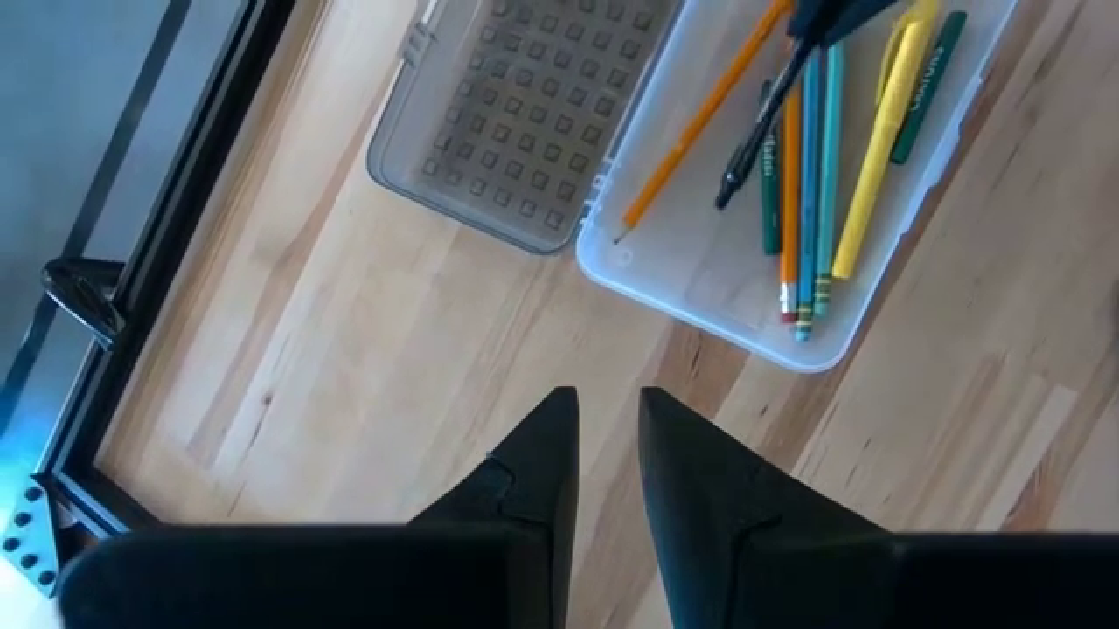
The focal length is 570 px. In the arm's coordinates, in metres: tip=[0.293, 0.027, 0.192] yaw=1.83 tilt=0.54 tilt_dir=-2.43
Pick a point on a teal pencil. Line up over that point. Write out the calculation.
Teal pencil: at (836, 55)
Spot straight below the gripper: (679, 401)
Offset right in the picture ≈ 0.083 m
Offset up in the picture ≈ 0.169 m
Picture right, in the arm's axes = (cos(yaw), sin(yaw)) = (cos(1.83), sin(1.83)) = (-0.256, 0.967)
Picture up, in the arm's axes = (-sin(yaw), cos(yaw)) = (-0.967, -0.256)
Move = offset right × picture right + offset up × picture up = 0.083 × (-0.256, 0.967) + 0.169 × (-0.967, -0.256) = (-0.185, 0.037) m
Goal = tip + move = (0.293, 0.027) + (-0.185, 0.037) = (0.108, 0.064) m
Distance to move = √((-0.185)² + 0.037²) = 0.189 m
Lined up to begin with (within 0.02 m)? 0.189 ≥ 0.02, so no
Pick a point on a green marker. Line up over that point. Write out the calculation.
Green marker: at (953, 25)
Spot straight below the gripper: (679, 401)
Offset right in the picture ≈ 0.136 m
Offset up in the picture ≈ 0.177 m
Picture right, in the arm's axes = (cos(yaw), sin(yaw)) = (cos(1.83), sin(1.83)) = (-0.256, 0.967)
Picture up, in the arm's axes = (-sin(yaw), cos(yaw)) = (-0.967, -0.256)
Move = offset right × picture right + offset up × picture up = 0.136 × (-0.256, 0.967) + 0.177 × (-0.967, -0.256) = (-0.206, 0.086) m
Goal = tip + move = (0.293, 0.027) + (-0.206, 0.086) = (0.087, 0.113) m
Distance to move = √((-0.206)² + 0.086²) = 0.223 m
Lined up to begin with (within 0.02 m)? 0.223 ≥ 0.02, so no
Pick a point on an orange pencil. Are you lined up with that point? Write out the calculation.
Orange pencil: at (747, 49)
Spot straight below the gripper: (679, 401)
Offset right in the picture ≈ 0.042 m
Offset up in the picture ≈ 0.179 m
Picture right, in the arm's axes = (cos(yaw), sin(yaw)) = (cos(1.83), sin(1.83)) = (-0.256, 0.967)
Picture up, in the arm's axes = (-sin(yaw), cos(yaw)) = (-0.967, -0.256)
Move = offset right × picture right + offset up × picture up = 0.042 × (-0.256, 0.967) + 0.179 × (-0.967, -0.256) = (-0.184, -0.005) m
Goal = tip + move = (0.293, 0.027) + (-0.184, -0.005) = (0.109, 0.022) m
Distance to move = √((-0.184)² + (-0.005)²) = 0.184 m
Lined up (within 0.02 m)? 0.184 ≥ 0.02, so no
